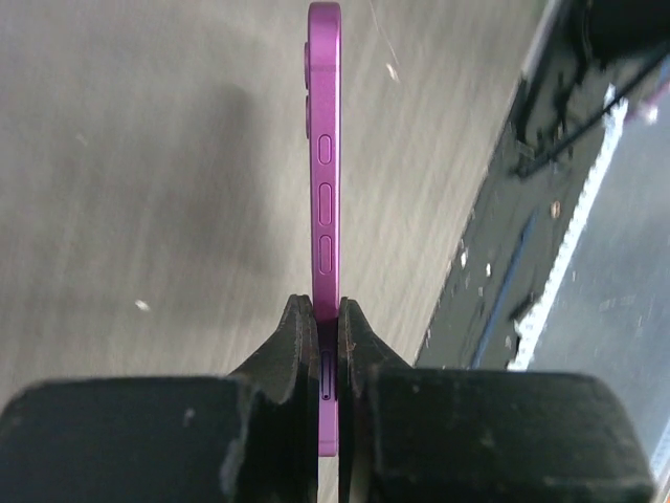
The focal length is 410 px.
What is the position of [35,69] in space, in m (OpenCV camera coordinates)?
(-0.121, -0.074, 0.164)

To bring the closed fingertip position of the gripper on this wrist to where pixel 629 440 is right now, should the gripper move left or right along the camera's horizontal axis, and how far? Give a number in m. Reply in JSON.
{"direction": "right", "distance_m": 0.026}

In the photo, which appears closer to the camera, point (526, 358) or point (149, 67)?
point (149, 67)

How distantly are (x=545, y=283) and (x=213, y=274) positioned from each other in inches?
10.77

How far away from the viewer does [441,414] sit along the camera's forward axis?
32 mm

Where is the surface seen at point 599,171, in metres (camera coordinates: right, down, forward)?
(0.219, -0.069, 0.339)

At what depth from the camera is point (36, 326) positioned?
18.7cm

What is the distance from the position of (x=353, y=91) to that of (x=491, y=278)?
0.582 feet

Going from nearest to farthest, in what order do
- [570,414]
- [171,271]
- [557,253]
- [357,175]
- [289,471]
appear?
[570,414], [289,471], [171,271], [357,175], [557,253]

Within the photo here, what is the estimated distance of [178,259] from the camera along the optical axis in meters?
0.208

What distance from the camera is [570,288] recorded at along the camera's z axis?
36.1 centimetres

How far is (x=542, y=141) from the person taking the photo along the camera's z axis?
11.61 inches

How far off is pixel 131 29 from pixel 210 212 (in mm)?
86

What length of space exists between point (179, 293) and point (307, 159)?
98 mm

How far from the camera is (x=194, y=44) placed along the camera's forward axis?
187 mm

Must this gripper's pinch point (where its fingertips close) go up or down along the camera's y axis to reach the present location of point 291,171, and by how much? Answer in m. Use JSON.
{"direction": "up", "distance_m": 0.063}

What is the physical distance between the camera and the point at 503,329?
33.4 centimetres

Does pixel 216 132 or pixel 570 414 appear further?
pixel 216 132

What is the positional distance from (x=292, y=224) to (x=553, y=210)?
21.8 cm

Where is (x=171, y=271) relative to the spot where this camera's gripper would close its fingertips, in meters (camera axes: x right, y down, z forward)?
(-0.080, -0.009, 0.058)

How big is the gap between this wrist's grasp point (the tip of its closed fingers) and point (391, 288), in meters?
0.131

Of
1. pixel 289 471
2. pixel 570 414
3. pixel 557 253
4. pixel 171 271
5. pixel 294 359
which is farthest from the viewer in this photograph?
pixel 557 253

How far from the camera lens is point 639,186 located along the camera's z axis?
37.0 cm

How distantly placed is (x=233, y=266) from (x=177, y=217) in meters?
0.039

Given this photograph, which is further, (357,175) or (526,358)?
(526,358)

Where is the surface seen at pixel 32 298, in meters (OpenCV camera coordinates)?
(-0.137, 0.020, 0.184)

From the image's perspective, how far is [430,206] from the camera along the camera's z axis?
27.2 centimetres
